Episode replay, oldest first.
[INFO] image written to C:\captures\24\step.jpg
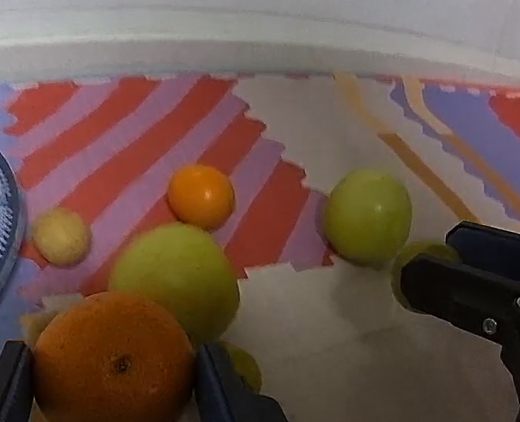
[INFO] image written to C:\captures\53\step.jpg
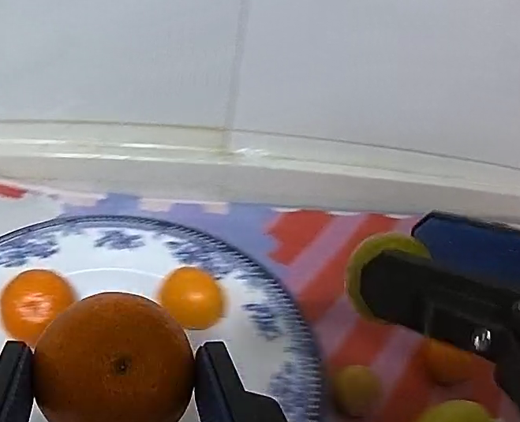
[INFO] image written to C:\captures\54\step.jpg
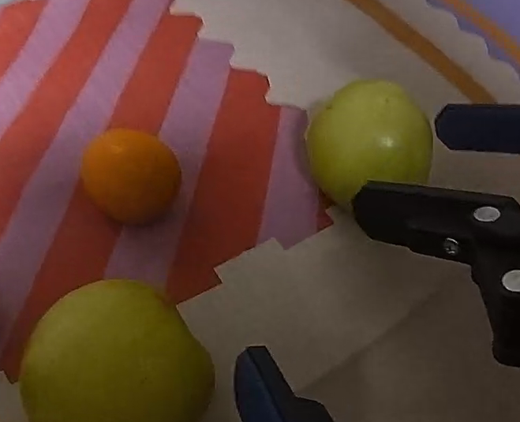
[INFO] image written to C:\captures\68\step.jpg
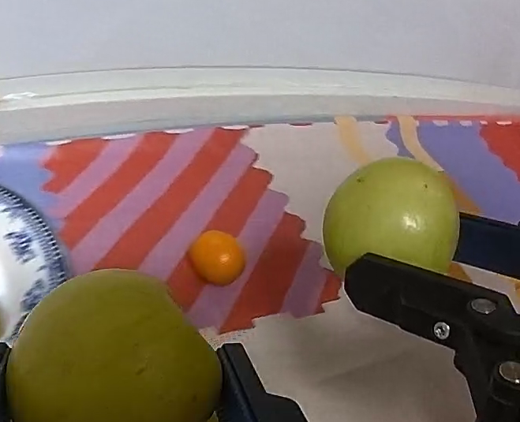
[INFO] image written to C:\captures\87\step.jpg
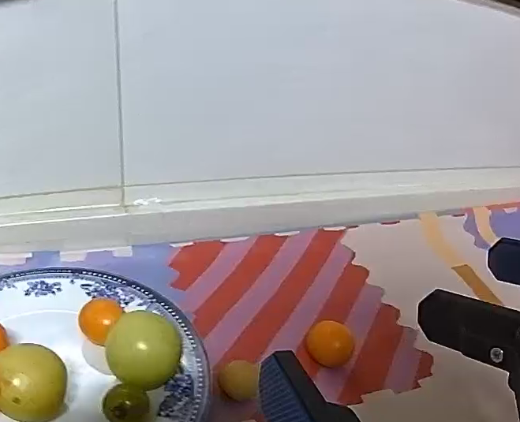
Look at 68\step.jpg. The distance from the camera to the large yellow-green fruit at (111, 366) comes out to 8.6 cm.
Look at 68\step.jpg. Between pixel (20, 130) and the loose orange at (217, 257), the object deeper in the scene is pixel (20, 130).
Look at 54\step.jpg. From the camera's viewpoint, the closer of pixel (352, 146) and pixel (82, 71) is pixel (352, 146).
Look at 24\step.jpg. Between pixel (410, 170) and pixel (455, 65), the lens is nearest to pixel (410, 170).
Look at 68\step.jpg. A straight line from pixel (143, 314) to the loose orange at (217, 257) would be 19.1 cm long.
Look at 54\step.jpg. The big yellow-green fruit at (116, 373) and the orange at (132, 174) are 7.4 cm apart.
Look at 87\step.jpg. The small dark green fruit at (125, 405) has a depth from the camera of 25.0 cm.
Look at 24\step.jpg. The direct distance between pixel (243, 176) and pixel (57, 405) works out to 20.9 cm.
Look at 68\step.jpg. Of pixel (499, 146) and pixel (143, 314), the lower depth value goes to pixel (143, 314).
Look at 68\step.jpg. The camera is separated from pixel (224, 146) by 40.7 cm.
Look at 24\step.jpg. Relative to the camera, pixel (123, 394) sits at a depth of 9.9 cm.
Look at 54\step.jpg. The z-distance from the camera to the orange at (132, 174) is 15.4 cm.
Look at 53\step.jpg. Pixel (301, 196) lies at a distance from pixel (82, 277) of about 17.3 cm.
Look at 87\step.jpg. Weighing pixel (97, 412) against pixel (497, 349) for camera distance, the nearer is pixel (497, 349).
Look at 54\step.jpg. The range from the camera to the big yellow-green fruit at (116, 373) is 9.9 cm.
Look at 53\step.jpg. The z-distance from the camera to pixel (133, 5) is 27.2 cm.
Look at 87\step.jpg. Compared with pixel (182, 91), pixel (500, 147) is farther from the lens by 16.8 cm.
